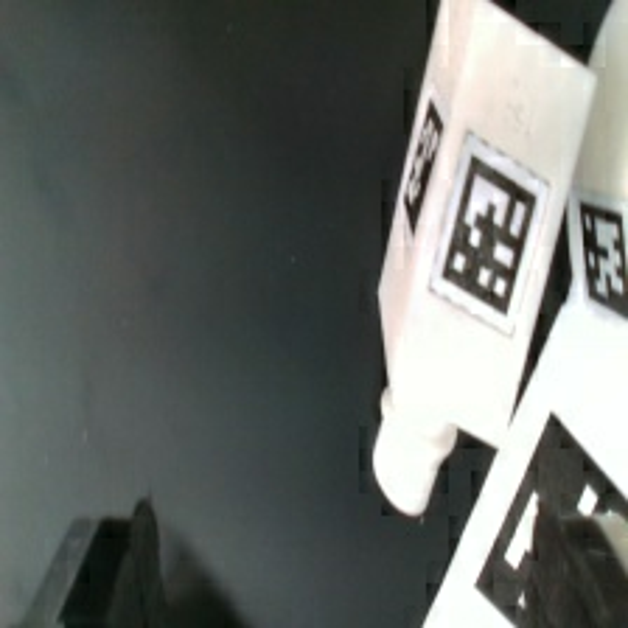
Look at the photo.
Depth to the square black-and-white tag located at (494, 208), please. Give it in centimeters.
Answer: 12.1 centimeters.
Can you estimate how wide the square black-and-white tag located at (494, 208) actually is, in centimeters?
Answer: 2.4 centimeters.
